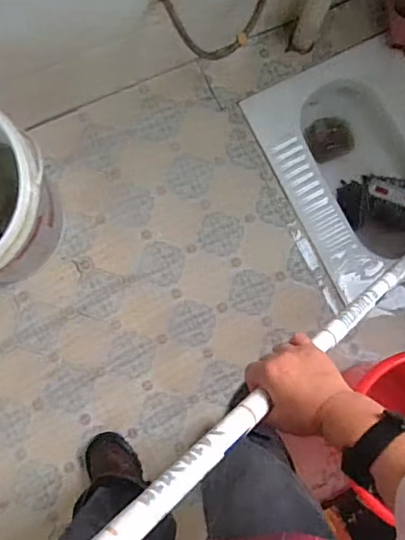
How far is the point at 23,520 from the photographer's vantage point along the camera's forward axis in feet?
3.650

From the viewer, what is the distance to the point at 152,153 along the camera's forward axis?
46.00 inches

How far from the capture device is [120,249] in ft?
3.807

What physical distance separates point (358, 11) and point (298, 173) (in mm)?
372

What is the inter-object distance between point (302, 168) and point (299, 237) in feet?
0.590

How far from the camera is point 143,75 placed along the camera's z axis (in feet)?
3.560

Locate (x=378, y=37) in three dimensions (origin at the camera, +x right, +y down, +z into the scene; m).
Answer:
(0.398, -0.525, 1.160)

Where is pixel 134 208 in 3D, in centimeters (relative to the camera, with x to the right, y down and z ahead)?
(-14.9, -13.7, 116.8)

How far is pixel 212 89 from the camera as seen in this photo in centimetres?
116.9

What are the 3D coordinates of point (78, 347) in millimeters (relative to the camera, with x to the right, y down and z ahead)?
(-268, 169, 1148)

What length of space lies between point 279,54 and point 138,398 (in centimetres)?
83.5

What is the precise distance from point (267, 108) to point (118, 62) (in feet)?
1.139

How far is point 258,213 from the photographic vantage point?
1.171m

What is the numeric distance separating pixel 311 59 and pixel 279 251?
459mm

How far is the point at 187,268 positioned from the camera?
115.7 cm

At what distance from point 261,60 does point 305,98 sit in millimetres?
131

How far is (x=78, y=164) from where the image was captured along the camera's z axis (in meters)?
1.179

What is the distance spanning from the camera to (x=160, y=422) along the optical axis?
1.137 metres
